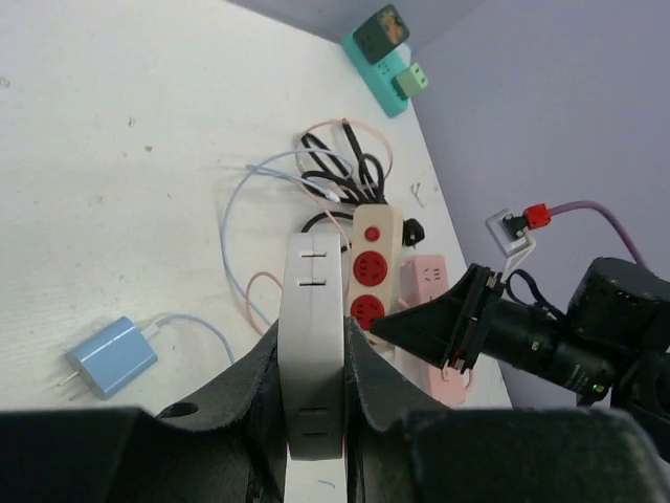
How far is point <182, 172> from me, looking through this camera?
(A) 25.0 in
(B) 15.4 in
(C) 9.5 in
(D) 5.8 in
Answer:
B
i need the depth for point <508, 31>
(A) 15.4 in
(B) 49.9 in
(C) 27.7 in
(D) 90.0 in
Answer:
C
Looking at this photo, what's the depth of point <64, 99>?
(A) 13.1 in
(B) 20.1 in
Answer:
A
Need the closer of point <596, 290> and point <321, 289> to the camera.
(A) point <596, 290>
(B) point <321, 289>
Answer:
B
